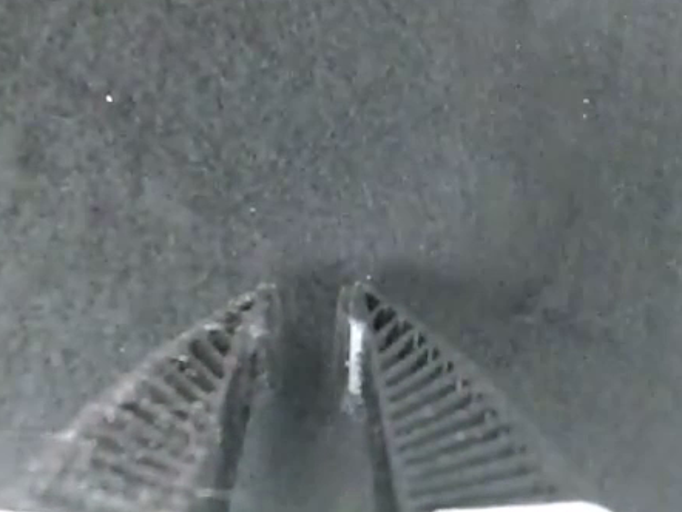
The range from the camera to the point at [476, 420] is 9.8 cm.
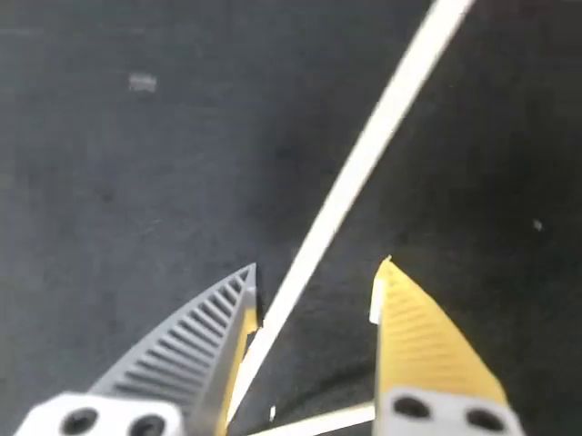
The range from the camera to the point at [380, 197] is 12.9 cm.
